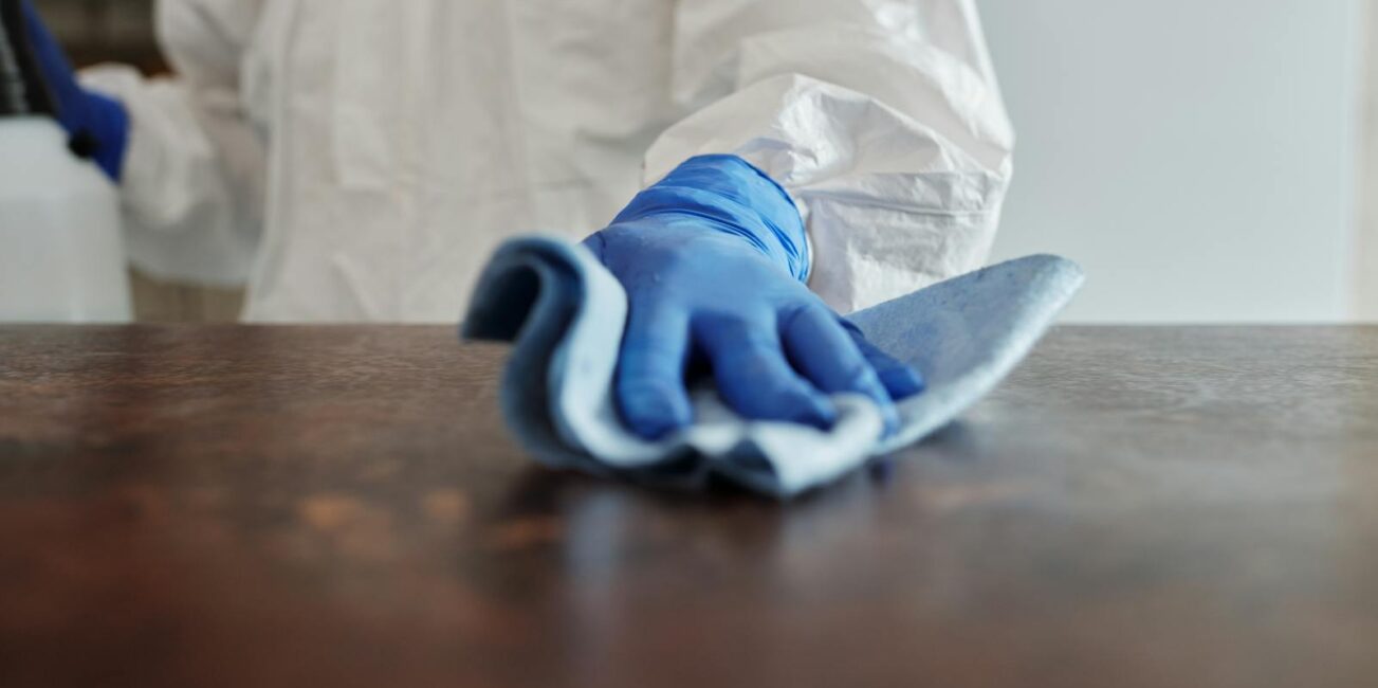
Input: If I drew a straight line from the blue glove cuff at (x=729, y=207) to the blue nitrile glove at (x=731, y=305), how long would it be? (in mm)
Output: ~265 millimeters
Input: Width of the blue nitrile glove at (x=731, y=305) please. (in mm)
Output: 115 millimeters or so.
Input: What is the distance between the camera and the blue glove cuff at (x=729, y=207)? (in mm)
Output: Roughly 969 millimeters.
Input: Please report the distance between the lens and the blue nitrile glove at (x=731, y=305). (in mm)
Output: About 712 millimeters.
